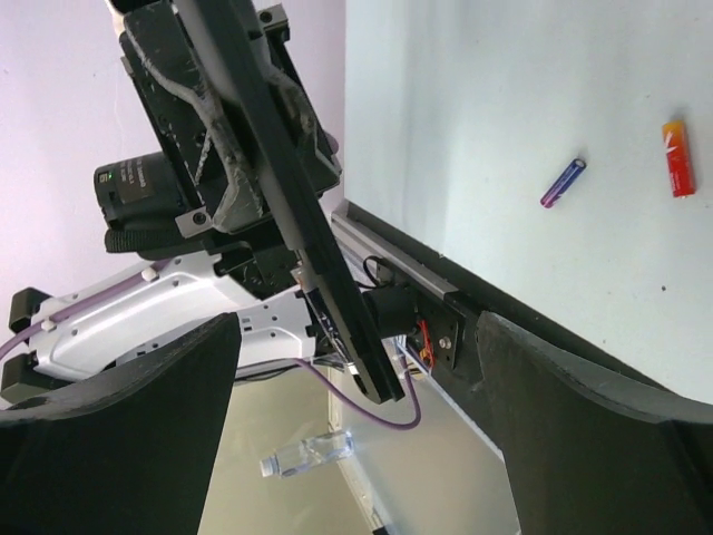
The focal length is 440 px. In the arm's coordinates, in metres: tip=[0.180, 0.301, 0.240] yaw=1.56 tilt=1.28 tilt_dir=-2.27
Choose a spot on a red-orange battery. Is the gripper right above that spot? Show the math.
Red-orange battery: at (674, 130)
Spot straight below the gripper: (358, 319)
Gap right in the image ~ -0.041 m, after correcting for the viewing angle (in raw pixels, the point is right of the landing spot)
Gap up in the image ~ 0.070 m
Image right, in the arm's axes = (cos(yaw), sin(yaw)) = (cos(1.56), sin(1.56)) = (0.011, 1.000)
Image up, in the arm's axes = (-sin(yaw), cos(yaw)) = (-1.000, 0.011)
Move = gap right * image right + gap up * image up = -0.041 * (0.011, 1.000) + 0.070 * (-1.000, 0.011) = (-0.070, -0.040) m
New position = tip + move = (0.180, 0.301) + (-0.070, -0.040) = (0.110, 0.261) m
Distance to move = sqrt((-0.070)**2 + (-0.040)**2) = 0.081 m
Lined up (within 0.02 m)? 0.081 >= 0.02, so no
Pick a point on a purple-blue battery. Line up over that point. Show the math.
Purple-blue battery: at (577, 166)
Spot straight below the gripper: (358, 319)
Gap right in the image ~ -0.104 m, after correcting for the viewing angle (in raw pixels, the point is right of the landing spot)
Gap up in the image ~ 0.050 m
Image right, in the arm's axes = (cos(yaw), sin(yaw)) = (cos(1.56), sin(1.56)) = (0.011, 1.000)
Image up, in the arm's axes = (-sin(yaw), cos(yaw)) = (-1.000, 0.011)
Move = gap right * image right + gap up * image up = -0.104 * (0.011, 1.000) + 0.050 * (-1.000, 0.011) = (-0.051, -0.103) m
New position = tip + move = (0.180, 0.301) + (-0.051, -0.103) = (0.129, 0.198) m
Distance to move = sqrt((-0.051)**2 + (-0.103)**2) = 0.115 m
Lined up before moving (within 0.02 m)? 0.115 >= 0.02, so no
